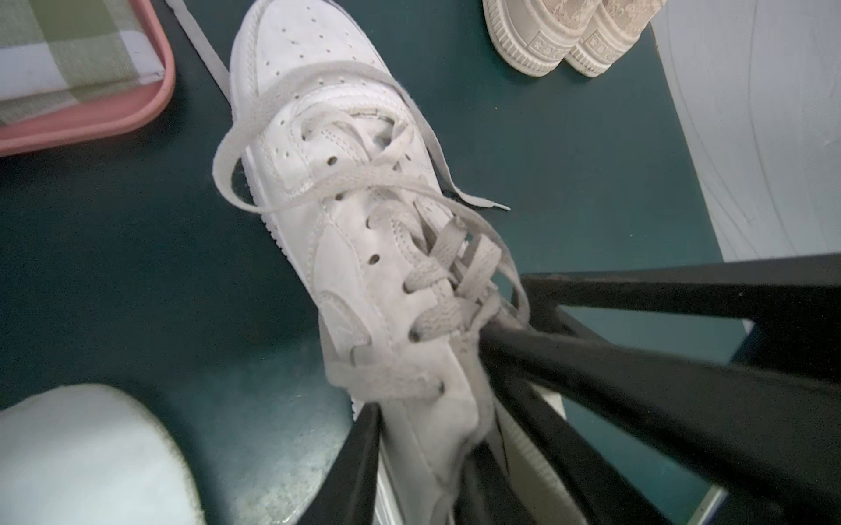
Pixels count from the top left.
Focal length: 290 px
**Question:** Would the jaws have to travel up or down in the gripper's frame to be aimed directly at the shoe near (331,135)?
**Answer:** up

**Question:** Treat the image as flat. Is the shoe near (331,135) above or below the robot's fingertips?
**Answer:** above

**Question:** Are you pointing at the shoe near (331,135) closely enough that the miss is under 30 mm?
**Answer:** no

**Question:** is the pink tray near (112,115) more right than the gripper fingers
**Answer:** no

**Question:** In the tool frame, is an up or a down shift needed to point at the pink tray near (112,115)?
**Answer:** up

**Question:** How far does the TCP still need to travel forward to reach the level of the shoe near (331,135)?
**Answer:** about 6.0 cm

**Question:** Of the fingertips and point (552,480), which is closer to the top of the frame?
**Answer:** the fingertips

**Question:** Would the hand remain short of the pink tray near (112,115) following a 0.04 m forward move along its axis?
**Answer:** yes

